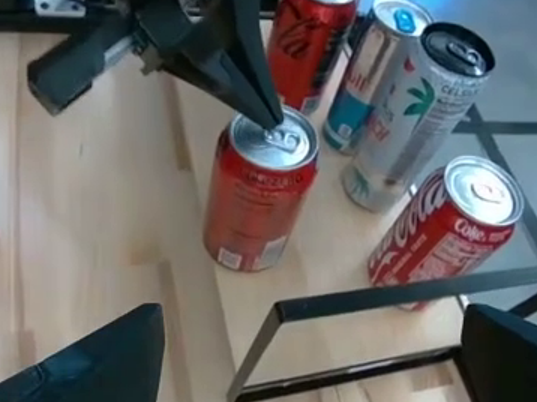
Q1. If a crop mistakenly cut the red cola can near (455, 222) out of the photo, which half was kept, right or left?
A1. Left

Q2. Once the picture is rotated 180 degrees, which would have the smaller top-origin y pixel value, the red cola can near (455, 222) or the blue can near (398, 18)?
A2. The red cola can

